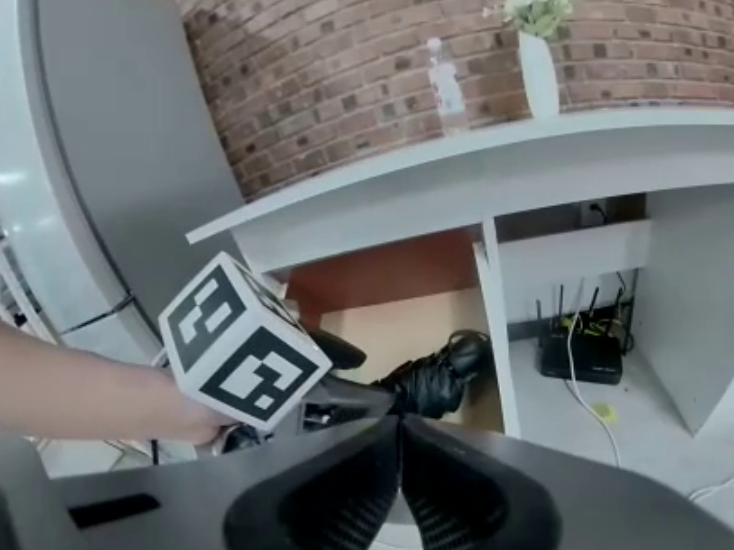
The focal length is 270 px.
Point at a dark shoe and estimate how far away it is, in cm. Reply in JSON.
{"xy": [428, 388], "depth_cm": 27.5}
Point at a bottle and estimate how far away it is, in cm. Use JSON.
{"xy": [444, 74], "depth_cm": 50.5}
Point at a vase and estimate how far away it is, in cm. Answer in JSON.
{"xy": [540, 76], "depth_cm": 47.2}
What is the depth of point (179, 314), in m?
0.14
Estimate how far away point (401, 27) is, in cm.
56.1
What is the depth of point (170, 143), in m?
0.51
